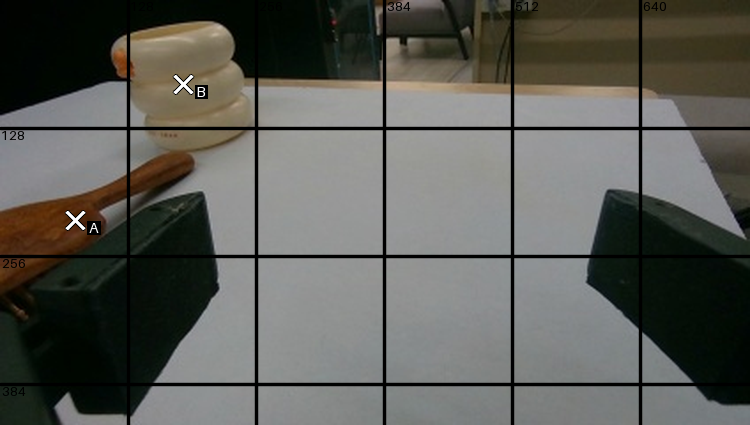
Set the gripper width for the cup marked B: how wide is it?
Approx. 9.7 centimeters.
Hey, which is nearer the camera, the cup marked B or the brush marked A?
The brush.
